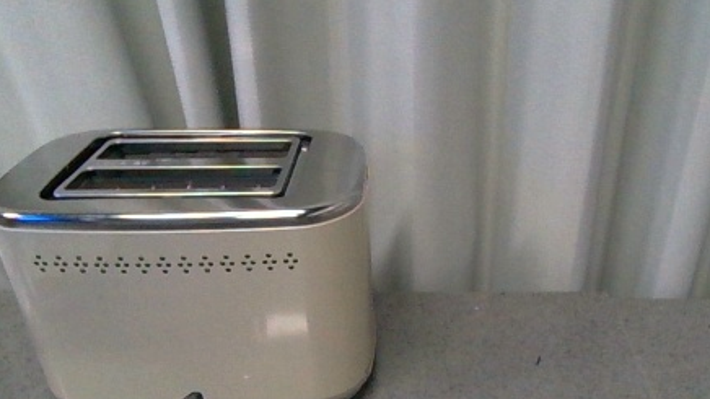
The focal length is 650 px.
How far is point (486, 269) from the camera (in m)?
0.693
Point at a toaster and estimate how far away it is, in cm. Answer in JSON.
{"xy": [184, 261], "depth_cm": 40.9}
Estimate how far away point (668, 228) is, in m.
0.627
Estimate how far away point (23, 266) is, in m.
0.413
